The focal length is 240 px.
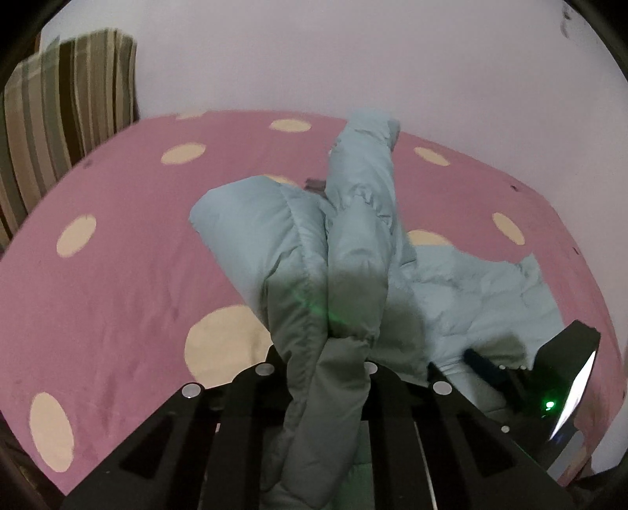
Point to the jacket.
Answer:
[353,251]

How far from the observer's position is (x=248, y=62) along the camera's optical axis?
21.01 inches

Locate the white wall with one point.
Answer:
(353, 55)

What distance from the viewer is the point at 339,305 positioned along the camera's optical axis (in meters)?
0.09

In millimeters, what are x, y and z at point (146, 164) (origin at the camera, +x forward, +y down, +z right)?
(399, -211, -366)

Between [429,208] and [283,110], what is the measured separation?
1.847 ft

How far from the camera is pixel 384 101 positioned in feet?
1.98

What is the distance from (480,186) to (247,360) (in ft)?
2.18

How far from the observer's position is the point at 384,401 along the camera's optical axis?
0.06m

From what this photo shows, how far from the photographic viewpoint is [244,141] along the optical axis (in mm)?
481

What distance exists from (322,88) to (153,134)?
52.4 centimetres

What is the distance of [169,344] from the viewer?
0.629ft

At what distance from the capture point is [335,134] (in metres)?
0.56

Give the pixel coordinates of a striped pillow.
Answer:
[59,102]

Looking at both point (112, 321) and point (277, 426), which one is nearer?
point (277, 426)

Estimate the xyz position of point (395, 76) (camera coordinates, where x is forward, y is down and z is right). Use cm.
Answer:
(53.1, -55.0, 23.7)

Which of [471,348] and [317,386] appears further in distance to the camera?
[471,348]

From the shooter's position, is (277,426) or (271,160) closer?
(277,426)

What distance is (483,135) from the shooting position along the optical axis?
1.966 ft

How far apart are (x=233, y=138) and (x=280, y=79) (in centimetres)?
29.8
